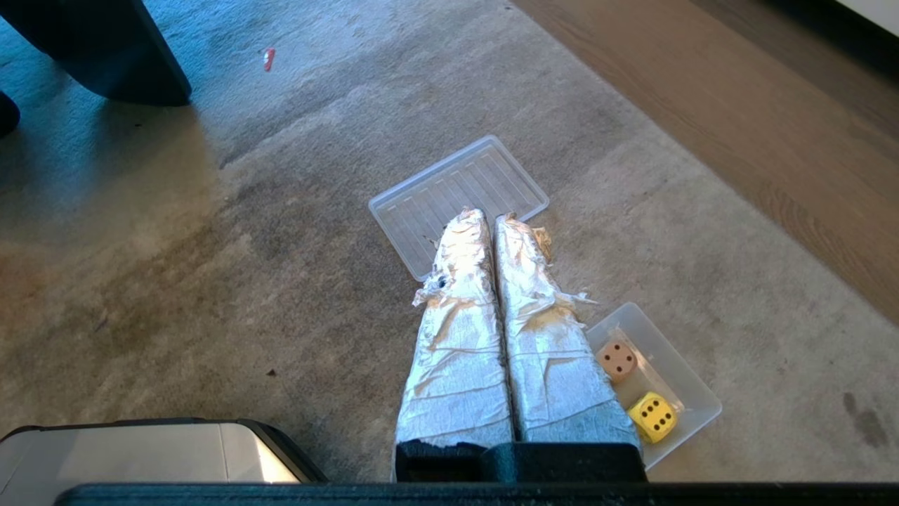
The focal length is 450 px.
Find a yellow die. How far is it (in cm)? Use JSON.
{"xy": [652, 416], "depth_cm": 58.9}
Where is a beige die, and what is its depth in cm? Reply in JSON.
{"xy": [617, 361], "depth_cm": 62.0}
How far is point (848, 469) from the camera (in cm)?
59.8
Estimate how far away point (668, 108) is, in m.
0.86
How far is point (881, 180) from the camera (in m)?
0.78
